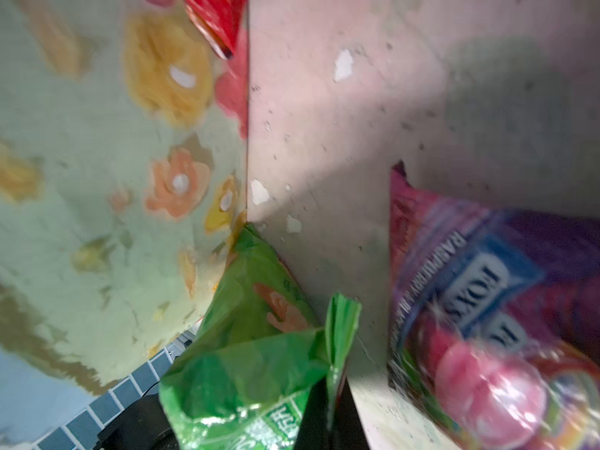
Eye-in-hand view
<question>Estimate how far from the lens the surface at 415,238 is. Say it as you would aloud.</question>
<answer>Nine centimetres</answer>
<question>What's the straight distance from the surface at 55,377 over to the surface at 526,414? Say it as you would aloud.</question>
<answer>Eighteen centimetres</answer>
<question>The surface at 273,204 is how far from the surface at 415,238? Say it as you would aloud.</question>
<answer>Eleven centimetres</answer>
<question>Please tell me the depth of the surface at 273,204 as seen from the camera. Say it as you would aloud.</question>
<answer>Eighteen centimetres</answer>
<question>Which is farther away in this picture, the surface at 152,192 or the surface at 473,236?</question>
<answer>The surface at 152,192</answer>
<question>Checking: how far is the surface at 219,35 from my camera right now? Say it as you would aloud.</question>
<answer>Ten centimetres</answer>
